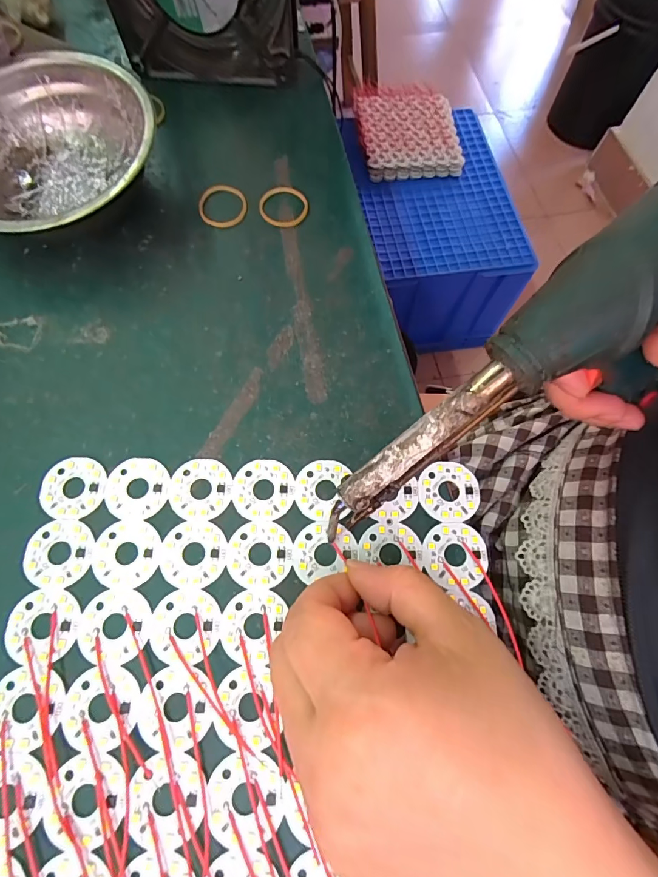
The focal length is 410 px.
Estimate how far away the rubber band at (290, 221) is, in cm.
26.3
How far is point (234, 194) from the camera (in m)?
0.26
